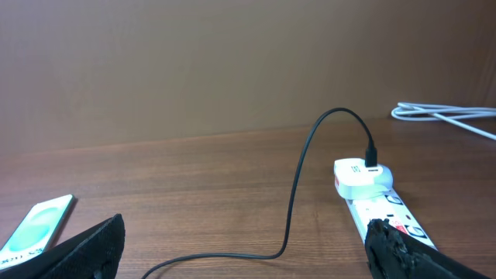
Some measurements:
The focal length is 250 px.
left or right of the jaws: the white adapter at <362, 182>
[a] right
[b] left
a
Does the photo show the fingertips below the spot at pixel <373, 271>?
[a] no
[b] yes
a
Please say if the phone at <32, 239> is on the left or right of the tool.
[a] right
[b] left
b
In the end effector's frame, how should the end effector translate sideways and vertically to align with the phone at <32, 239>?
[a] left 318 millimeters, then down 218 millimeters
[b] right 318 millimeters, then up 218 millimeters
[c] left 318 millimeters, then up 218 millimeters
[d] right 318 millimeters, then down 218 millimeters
a
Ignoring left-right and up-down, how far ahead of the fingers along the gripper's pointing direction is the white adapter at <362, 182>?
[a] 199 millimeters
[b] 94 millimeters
a
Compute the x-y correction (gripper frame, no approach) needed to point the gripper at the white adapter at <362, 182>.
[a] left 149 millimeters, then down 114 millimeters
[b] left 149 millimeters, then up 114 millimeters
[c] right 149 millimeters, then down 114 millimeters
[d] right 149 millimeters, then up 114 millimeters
c
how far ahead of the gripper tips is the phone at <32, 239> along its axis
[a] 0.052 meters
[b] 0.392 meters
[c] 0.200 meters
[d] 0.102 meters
c
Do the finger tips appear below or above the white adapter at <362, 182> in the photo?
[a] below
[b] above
a
